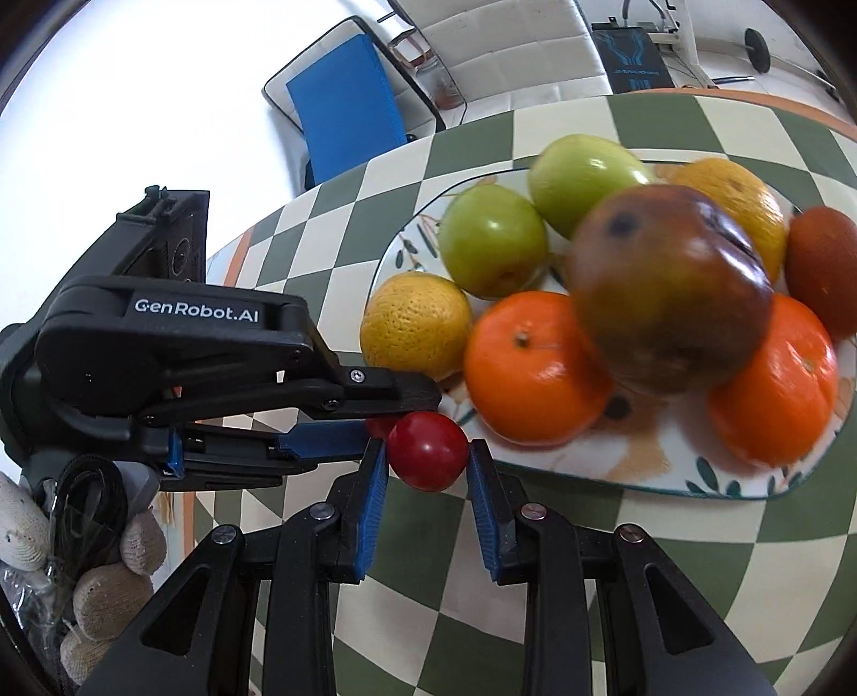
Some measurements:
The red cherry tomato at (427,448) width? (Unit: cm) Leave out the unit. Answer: 3.0
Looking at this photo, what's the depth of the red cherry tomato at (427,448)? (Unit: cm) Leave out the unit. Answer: 11.1
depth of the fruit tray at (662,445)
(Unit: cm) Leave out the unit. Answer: 10.9
